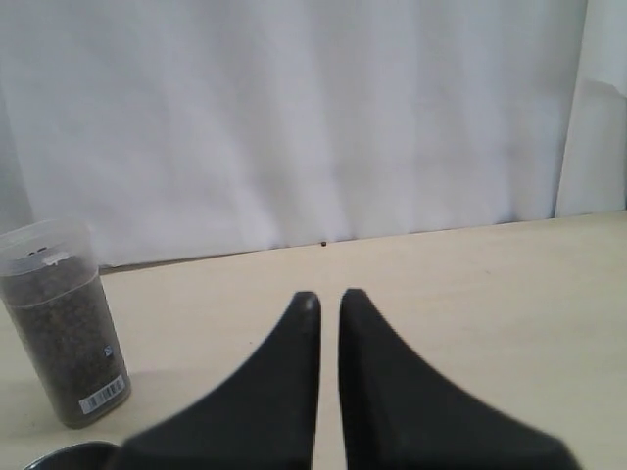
Q1. Give a pixel on any container, and its distance along the optical axis in cm. Return JSON.
A1. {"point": [68, 324], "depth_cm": 39.6}

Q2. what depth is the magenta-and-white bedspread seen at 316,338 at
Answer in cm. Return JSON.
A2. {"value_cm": null}

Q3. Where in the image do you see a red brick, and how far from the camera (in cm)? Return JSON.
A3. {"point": null, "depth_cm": null}

Q4. Depth estimate for the spot at 184,146, please. Answer in cm. Return JSON.
A4. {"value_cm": 66.4}

